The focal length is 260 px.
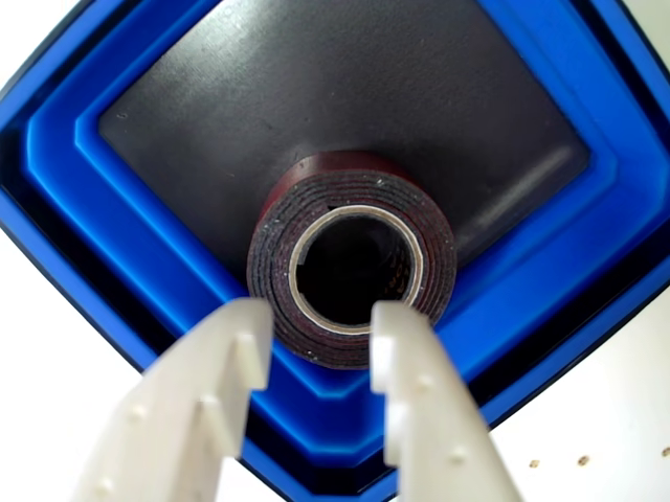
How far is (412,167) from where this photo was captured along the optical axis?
0.17m

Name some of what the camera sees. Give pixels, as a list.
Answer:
- blue box [116,235]
- red roll [352,261]

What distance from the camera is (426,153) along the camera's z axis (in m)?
0.17

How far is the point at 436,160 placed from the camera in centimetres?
16.6

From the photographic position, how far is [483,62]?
0.15 metres
